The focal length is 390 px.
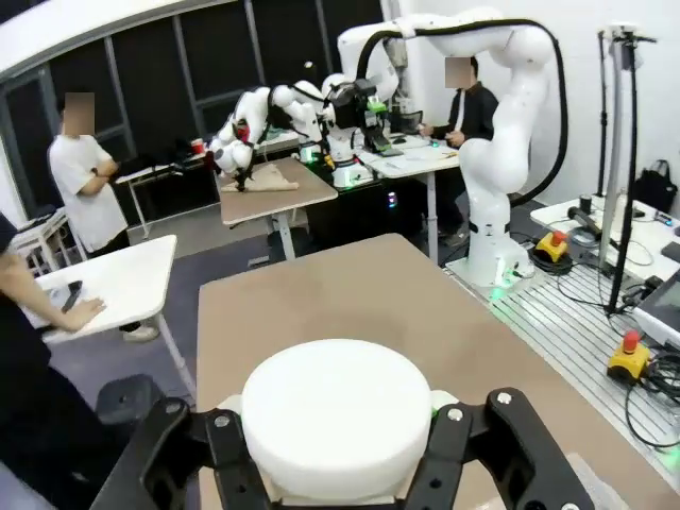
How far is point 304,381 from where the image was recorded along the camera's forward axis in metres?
0.112

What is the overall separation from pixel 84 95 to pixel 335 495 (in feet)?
8.379

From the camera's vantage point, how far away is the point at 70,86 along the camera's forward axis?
3.782 m

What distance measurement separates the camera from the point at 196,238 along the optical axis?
12.913 ft

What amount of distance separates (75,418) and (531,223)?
306.1cm

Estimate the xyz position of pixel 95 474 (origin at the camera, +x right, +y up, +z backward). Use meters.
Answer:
(-0.779, -0.680, -0.916)

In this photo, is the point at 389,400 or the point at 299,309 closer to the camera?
the point at 389,400

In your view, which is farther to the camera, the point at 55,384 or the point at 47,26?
the point at 47,26

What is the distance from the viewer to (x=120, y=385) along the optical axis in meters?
1.355

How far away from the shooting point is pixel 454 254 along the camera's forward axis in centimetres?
275.9

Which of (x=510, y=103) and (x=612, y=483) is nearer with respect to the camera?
(x=612, y=483)

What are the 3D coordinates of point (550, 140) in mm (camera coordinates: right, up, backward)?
(1787, 1020, -2794)

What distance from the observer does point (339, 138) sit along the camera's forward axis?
195.9 cm

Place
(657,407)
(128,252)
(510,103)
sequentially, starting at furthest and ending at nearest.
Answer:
1. (128,252)
2. (510,103)
3. (657,407)

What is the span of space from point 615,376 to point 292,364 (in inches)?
33.14

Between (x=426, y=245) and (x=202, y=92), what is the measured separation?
11.750ft

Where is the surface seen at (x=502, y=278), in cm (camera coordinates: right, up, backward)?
(45.5, -4.8, -100.9)

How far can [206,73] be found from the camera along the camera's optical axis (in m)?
4.351

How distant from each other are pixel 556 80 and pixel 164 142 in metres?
4.547

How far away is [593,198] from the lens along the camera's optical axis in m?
1.301

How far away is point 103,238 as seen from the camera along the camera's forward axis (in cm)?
206.7

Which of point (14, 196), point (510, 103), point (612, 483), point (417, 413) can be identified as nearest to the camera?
point (417, 413)

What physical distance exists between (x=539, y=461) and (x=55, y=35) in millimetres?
5544
